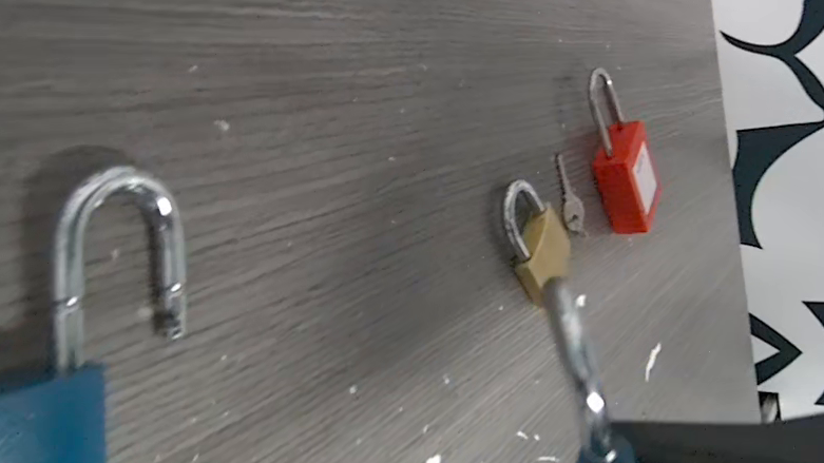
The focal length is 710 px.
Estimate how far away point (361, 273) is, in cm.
21.7
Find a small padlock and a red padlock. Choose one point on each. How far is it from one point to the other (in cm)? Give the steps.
Small padlock: pixel (542, 238), depth: about 30.2 cm
Red padlock: pixel (627, 181), depth: about 37.6 cm
Offset across the image: about 5.9 cm
Depth offset = 37.6 - 30.2 = 7.4 cm
Straight-line distance = sqrt(offset across the image^2 + depth offset^2) = sqrt(5.9^2 + 7.4^2) = 9.5 cm
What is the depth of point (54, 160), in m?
0.14
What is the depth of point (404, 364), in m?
0.23
